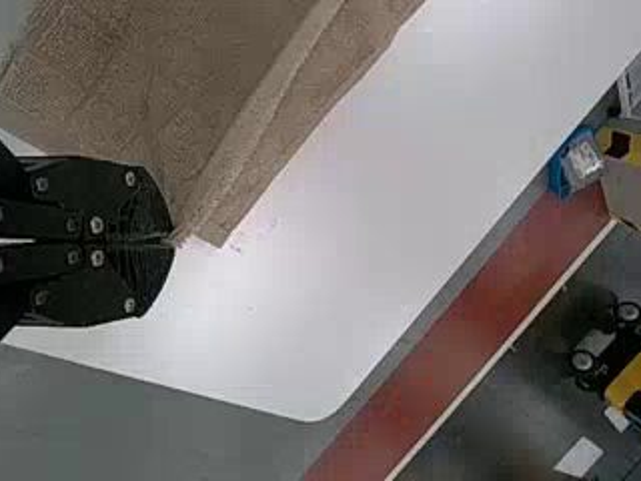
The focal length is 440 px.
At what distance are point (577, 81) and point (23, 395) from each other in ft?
4.803

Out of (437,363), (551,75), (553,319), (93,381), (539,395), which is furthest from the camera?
(539,395)

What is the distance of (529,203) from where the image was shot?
210.9 cm

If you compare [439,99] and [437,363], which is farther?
[437,363]

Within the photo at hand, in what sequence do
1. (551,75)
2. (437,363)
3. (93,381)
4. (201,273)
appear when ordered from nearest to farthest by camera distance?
(201,273), (551,75), (93,381), (437,363)

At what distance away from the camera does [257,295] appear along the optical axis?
39.0 centimetres

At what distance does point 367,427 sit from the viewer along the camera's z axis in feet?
7.708

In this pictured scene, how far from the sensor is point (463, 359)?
2.571 metres

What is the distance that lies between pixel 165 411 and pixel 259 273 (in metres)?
1.355

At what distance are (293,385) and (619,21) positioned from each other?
0.534m

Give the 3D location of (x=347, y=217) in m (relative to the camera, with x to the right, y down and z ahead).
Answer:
(0.025, -0.021, 0.404)

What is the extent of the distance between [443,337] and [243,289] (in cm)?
211.4

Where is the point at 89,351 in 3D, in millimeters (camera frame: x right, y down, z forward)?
(-176, 84, 327)

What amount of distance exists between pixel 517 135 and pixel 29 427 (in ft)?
4.868

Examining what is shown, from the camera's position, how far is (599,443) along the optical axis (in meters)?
6.341

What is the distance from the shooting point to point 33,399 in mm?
1225

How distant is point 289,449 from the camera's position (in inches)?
80.41

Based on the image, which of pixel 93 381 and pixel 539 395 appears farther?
pixel 539 395

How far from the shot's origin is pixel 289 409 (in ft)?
1.613

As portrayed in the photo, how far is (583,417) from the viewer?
196.74 inches

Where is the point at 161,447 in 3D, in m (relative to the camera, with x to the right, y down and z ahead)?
(-0.585, 0.761, 1.585)

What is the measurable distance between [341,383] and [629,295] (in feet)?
13.563

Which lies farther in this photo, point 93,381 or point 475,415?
point 475,415
